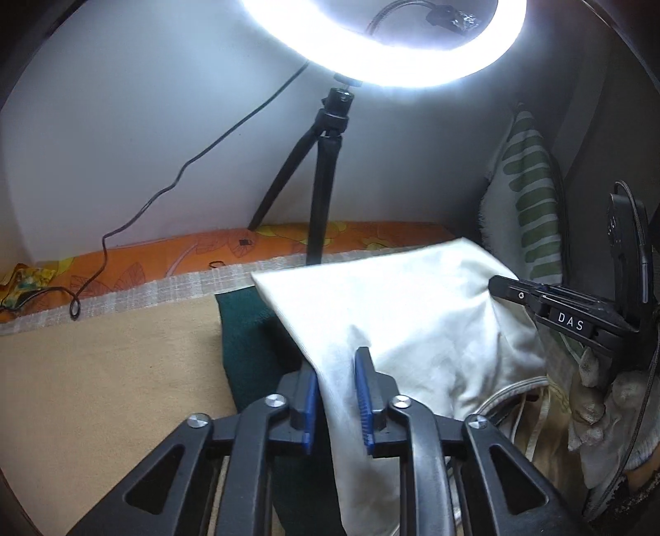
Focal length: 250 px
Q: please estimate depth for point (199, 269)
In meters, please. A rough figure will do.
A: Approx. 0.26 m
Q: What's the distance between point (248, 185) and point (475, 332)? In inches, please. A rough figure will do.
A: Approx. 12 in
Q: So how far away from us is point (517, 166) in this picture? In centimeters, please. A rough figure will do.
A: Approx. 46 cm
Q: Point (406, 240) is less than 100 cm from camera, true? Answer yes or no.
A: Yes
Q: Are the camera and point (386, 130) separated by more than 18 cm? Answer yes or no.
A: Yes
